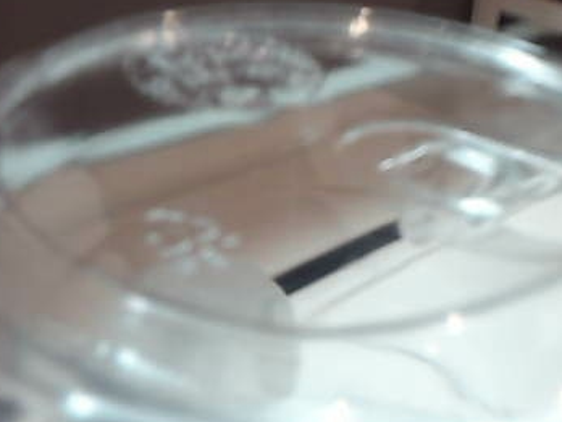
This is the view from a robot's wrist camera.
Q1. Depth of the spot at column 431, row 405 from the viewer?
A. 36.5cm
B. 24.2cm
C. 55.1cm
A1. B. 24.2cm

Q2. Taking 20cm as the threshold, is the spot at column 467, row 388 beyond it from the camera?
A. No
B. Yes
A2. B. Yes

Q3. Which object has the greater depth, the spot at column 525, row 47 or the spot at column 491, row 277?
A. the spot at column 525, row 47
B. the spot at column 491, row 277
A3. A. the spot at column 525, row 47

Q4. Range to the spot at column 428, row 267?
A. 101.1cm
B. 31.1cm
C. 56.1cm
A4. B. 31.1cm

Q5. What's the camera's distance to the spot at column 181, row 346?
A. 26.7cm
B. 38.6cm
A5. A. 26.7cm

